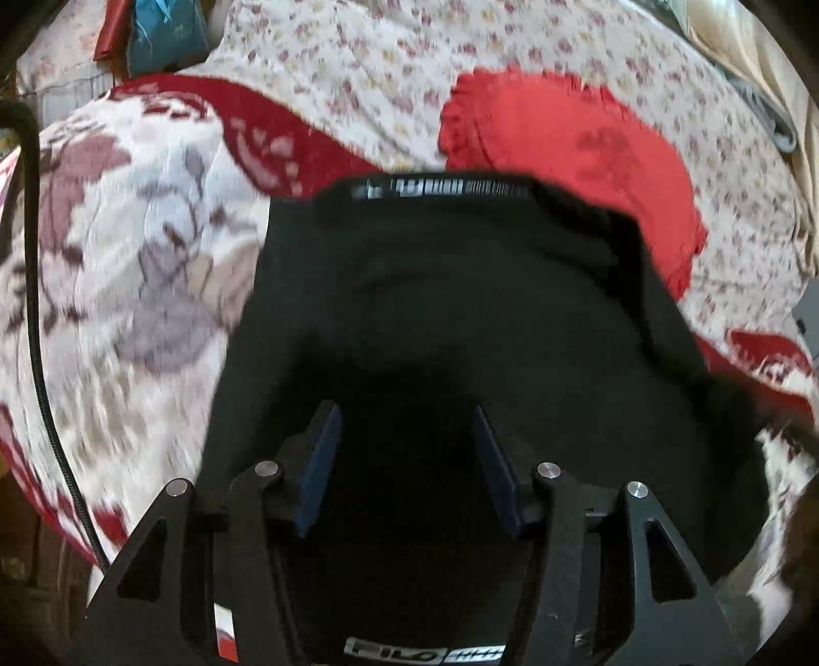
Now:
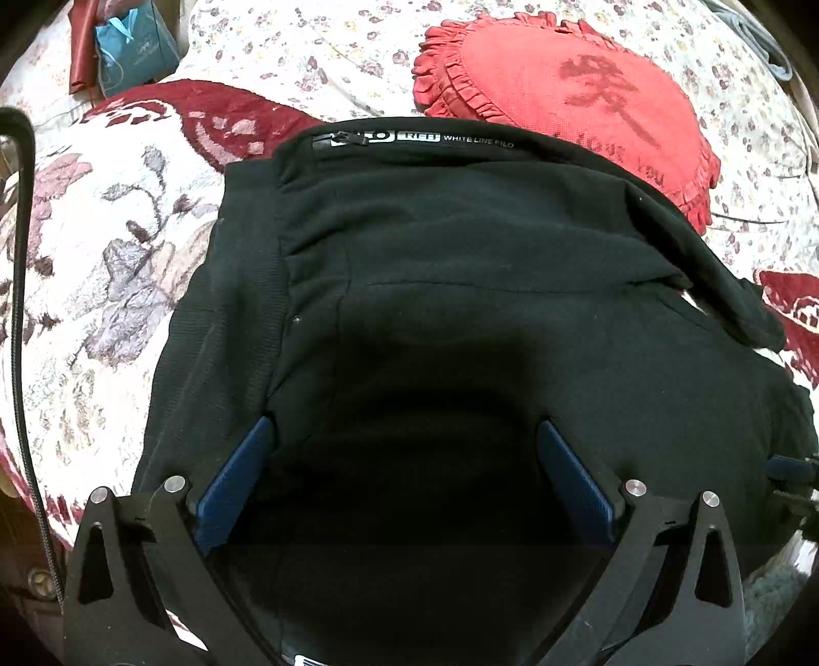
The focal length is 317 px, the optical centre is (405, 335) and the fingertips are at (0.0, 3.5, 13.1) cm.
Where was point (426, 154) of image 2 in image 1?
[448, 206]
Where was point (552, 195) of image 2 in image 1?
[552, 251]
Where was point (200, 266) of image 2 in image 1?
[251, 291]
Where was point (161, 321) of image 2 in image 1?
[211, 338]
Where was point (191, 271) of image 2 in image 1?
[242, 295]
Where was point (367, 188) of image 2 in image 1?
[398, 233]
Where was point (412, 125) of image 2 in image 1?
[439, 176]
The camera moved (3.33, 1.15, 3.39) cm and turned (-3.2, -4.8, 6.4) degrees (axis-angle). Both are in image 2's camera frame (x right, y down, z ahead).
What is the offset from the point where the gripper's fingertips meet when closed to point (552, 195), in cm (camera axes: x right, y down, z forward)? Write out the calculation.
Match in image 1: (552, 251)
Lens distortion: too large to triangulate
Estimated depth: about 16.4 cm
Right of the camera: about 8.9 cm
Down from the camera: about -8.5 cm
From the fingertips = (right, down, depth) - fingertips = (8.9, -8.5, 16.4) - (0.0, 3.5, 13.1) = (8.9, -12.0, 3.3) cm
Between the fingers? no
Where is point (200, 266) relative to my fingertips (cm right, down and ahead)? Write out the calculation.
Match in image 1: (251, 291)
Lens distortion: too large to triangulate
Estimated depth: about 14.2 cm
Right of the camera: about -11.1 cm
Down from the camera: about -3.7 cm
From the fingertips = (right, down, depth) - fingertips = (-11.1, -3.7, 14.2) - (0.0, 3.5, 13.1) = (-11.1, -7.2, 1.1) cm
Between the fingers? no
